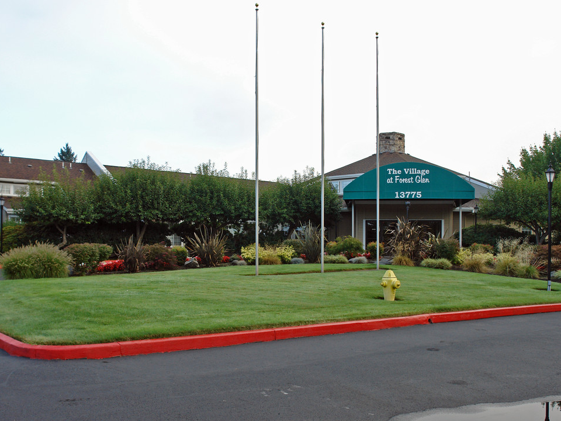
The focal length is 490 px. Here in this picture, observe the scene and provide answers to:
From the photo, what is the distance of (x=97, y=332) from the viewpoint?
279 inches

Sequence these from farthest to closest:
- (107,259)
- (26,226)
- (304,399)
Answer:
1. (26,226)
2. (107,259)
3. (304,399)

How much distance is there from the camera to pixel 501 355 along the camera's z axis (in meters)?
6.78

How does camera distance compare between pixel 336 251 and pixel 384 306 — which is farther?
pixel 336 251

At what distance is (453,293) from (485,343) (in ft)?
16.7

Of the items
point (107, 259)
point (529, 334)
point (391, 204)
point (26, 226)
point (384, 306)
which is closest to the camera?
point (529, 334)

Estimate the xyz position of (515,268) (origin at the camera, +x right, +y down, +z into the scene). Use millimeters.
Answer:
(8971, 2198, 18840)

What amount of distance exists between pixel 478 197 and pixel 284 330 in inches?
1223

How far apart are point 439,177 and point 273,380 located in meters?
22.9

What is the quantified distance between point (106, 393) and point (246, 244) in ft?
79.1

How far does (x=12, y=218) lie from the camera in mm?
27604

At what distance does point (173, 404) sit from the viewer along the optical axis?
14.9ft

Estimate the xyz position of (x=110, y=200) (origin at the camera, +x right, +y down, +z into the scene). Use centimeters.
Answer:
(-862, -49, 2454)

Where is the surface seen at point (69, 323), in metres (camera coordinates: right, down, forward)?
(-3.33, 1.79, 7.65)

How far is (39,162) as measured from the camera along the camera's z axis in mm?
40138

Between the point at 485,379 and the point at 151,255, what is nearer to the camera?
the point at 485,379

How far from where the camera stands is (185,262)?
2074cm

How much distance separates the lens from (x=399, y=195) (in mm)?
26682

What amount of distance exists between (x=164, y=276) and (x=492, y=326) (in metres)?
9.49

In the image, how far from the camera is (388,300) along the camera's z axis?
1100 centimetres

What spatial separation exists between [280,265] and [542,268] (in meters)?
10.5

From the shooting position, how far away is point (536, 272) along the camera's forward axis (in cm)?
1868

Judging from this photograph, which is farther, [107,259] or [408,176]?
[408,176]
